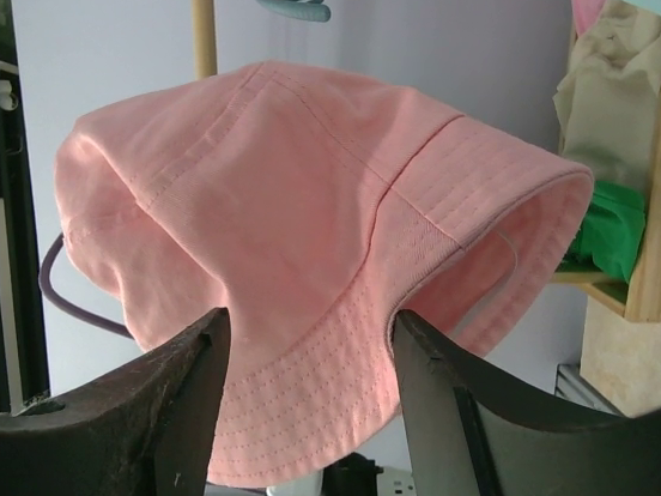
Along the depth axis, the point at (36,215) lies beyond the point at (454,467) by 722 mm.
From where the picture was taken, the pink hat at (289,236) is about 183 mm away.
The pink hat at (289,236) and the point at (36,215) sit about 801 mm from each other.
Taking depth into account, the point at (484,203) and the point at (459,14) are 689 mm apart.
The camera sees the point at (459,14) at a depth of 724 mm.
Comparing how far the point at (467,431) and the point at (244,441) are from the camera, the farther is the point at (244,441).
From the lens, the point at (314,146) is about 186 mm away.
